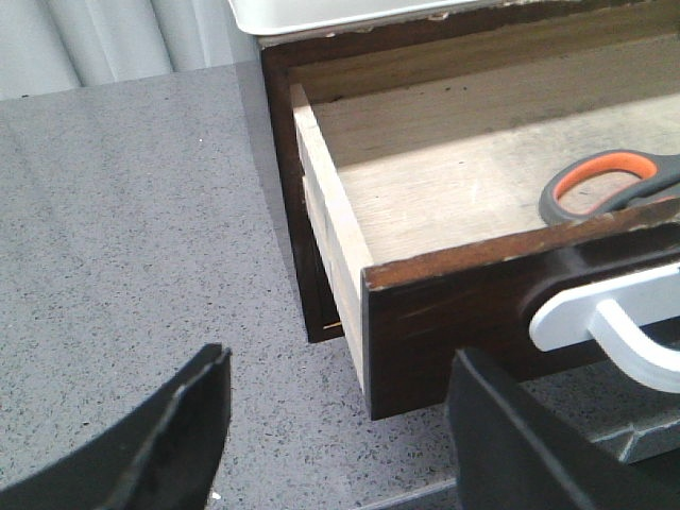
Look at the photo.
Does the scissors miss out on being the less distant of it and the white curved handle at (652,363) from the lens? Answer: yes
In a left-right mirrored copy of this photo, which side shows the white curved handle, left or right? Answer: left
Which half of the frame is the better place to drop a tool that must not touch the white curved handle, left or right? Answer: left
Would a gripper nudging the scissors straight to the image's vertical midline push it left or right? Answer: left
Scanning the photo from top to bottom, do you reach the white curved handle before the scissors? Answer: no
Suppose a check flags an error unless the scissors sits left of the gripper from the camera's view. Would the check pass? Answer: no
